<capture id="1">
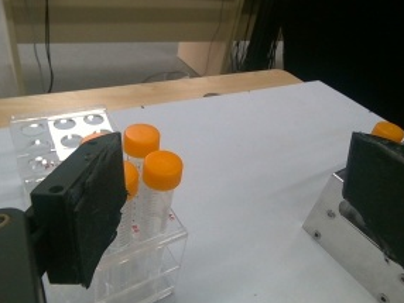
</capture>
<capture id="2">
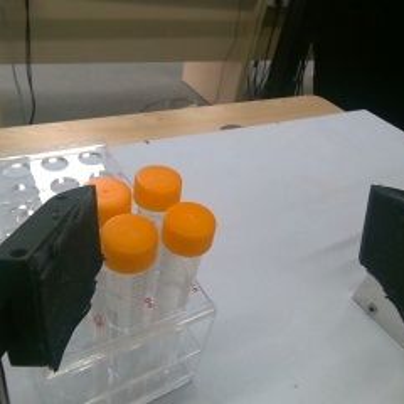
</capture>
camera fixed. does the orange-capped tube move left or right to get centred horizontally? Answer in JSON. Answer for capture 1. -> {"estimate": "left"}
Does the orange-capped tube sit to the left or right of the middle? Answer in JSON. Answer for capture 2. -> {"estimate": "left"}
